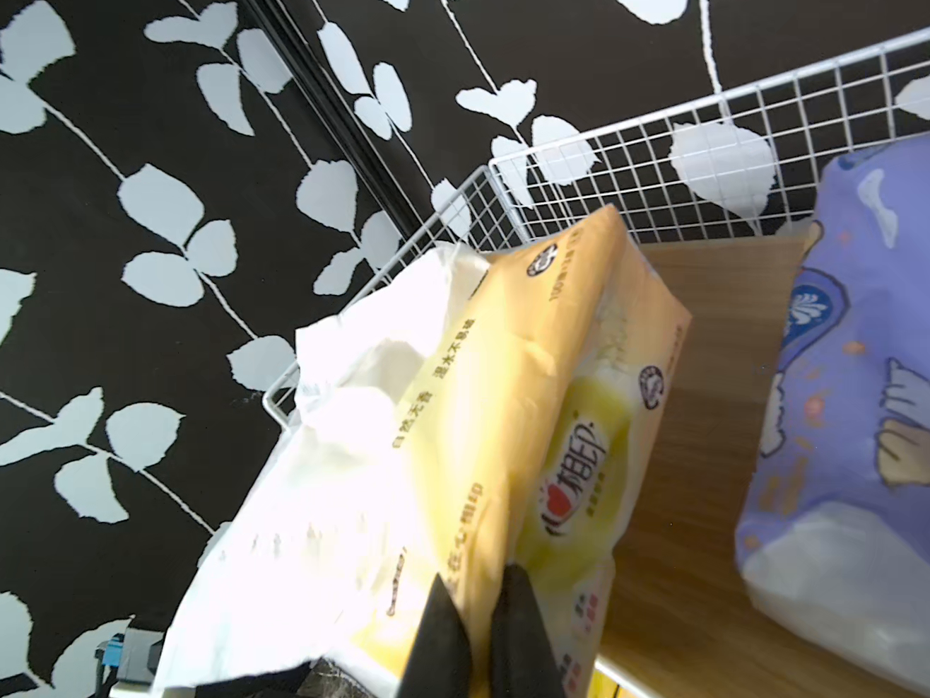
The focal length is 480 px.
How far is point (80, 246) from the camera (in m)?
0.55
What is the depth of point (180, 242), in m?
0.60
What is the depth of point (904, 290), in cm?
11.7
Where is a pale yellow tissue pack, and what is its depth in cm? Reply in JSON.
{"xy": [530, 411], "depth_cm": 9.3}
